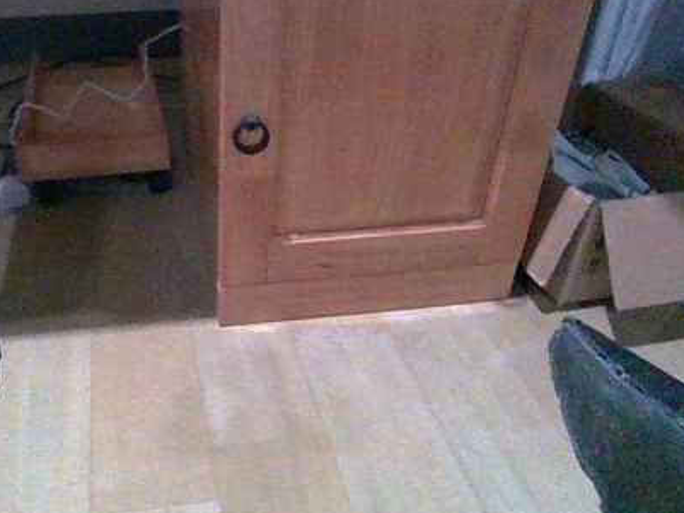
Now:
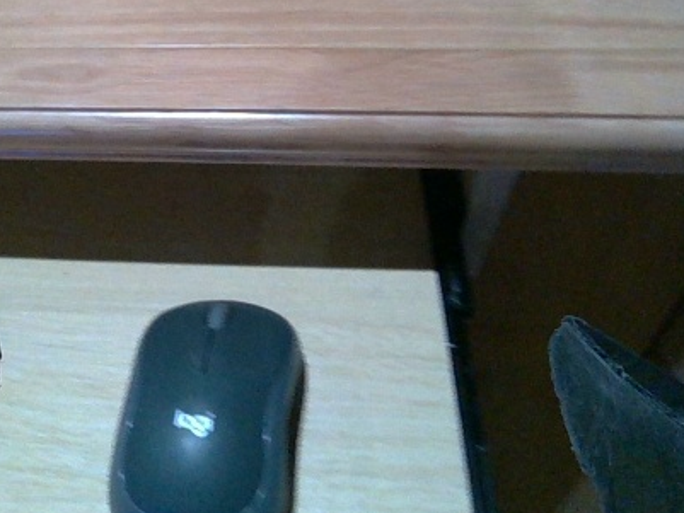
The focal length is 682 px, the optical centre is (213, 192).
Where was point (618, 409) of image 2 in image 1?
on the gripper
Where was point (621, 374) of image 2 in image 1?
on the gripper
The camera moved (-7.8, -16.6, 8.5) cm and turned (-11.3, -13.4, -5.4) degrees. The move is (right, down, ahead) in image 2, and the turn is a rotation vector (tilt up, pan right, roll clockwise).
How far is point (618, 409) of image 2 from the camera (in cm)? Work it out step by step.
Match in image 1: it moves with the camera, so can't triangulate
Depth by eye ≈ 8.5 cm
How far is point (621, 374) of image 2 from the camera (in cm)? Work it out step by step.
Match in image 1: it moves with the camera, so can't triangulate
Depth by eye ≈ 8.5 cm
